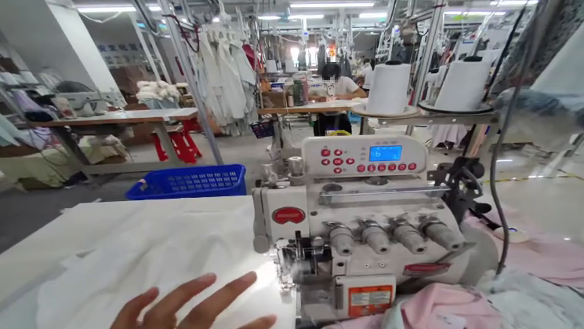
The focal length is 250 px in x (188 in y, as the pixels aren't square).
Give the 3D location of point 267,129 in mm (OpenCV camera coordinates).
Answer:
(-210, -399, 2305)

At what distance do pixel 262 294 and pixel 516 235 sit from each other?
507 millimetres

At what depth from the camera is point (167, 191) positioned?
217.4cm

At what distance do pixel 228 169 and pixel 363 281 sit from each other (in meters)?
1.980

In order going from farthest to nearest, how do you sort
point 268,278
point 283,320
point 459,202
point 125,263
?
1. point 125,263
2. point 459,202
3. point 268,278
4. point 283,320

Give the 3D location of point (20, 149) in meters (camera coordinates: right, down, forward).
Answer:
(-2.448, -0.164, 2.503)

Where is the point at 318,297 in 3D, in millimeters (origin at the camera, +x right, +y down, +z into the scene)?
(31, 214, 279)

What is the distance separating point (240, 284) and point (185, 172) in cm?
209.4

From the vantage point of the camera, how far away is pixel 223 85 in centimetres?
253.2

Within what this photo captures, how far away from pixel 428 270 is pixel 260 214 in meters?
0.230

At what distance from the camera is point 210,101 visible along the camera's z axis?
2.880 m

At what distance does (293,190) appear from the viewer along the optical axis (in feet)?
0.815

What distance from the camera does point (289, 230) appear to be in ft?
0.829

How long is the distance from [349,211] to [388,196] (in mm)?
54

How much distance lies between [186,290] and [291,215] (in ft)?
0.393

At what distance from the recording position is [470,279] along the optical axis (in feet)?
0.961

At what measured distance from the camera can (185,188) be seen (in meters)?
2.248

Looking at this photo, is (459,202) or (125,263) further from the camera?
(125,263)

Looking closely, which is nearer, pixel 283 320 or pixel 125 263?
pixel 283 320

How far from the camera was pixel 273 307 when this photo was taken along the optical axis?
23.4cm

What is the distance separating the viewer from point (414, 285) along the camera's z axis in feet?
0.969

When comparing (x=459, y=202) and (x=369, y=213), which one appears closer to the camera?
(x=369, y=213)

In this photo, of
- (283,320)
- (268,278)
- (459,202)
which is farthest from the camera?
(459,202)
